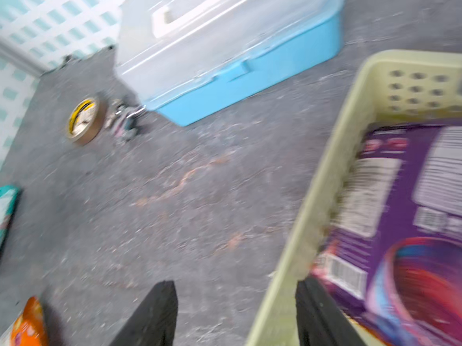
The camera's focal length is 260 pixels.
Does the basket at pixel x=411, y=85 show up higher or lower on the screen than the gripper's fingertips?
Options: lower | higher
higher
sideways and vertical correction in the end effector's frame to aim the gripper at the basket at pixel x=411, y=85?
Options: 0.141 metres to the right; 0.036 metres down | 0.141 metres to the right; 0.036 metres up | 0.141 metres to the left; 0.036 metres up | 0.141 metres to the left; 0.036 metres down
0.141 metres to the right; 0.036 metres up
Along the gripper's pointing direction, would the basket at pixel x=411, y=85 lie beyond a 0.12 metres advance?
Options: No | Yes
Yes
